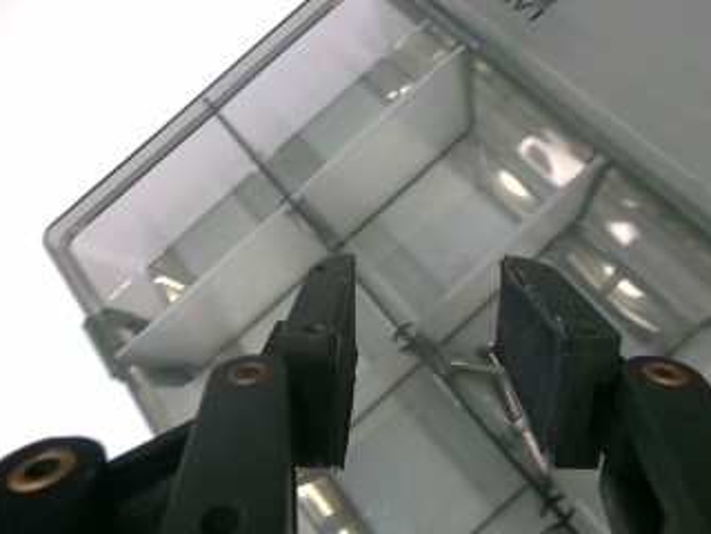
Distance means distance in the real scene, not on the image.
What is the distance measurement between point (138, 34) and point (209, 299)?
154 millimetres

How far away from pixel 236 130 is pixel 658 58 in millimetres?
138

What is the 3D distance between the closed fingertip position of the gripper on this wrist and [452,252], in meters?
0.049

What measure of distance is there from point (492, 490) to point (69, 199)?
19.7 centimetres

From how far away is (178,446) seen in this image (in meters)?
0.069

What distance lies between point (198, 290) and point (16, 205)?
0.138m

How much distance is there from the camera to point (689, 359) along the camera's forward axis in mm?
124

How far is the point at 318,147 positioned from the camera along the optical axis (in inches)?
7.11

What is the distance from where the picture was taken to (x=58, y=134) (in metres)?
0.221

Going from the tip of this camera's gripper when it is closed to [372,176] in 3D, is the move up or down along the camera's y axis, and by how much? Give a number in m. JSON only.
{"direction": "up", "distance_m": 0.034}

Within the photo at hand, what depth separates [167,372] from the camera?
15.0 centimetres

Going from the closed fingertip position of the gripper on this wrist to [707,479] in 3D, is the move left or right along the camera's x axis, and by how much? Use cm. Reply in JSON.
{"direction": "right", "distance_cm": 2.0}

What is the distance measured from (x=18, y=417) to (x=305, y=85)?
162 millimetres

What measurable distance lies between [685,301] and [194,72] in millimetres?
203

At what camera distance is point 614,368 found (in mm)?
69

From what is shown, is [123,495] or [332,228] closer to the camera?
[123,495]

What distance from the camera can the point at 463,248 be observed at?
0.510 feet

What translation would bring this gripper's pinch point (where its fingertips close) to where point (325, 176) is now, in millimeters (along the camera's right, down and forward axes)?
(-24, -31, 20)

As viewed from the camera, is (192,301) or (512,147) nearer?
(192,301)

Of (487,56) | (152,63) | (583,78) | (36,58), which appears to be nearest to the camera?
(487,56)

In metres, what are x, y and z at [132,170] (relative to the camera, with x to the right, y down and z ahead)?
(-0.068, -0.030, 0.152)

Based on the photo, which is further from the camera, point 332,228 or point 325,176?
point 332,228

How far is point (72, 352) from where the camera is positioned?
0.619ft

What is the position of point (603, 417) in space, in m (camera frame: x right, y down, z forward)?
(0.037, 0.023, 0.070)

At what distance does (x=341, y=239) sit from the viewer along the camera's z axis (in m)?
0.165

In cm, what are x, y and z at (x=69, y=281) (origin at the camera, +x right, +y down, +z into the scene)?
(-8.4, 0.4, 14.7)

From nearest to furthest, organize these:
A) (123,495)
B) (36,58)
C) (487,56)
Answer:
(123,495), (487,56), (36,58)
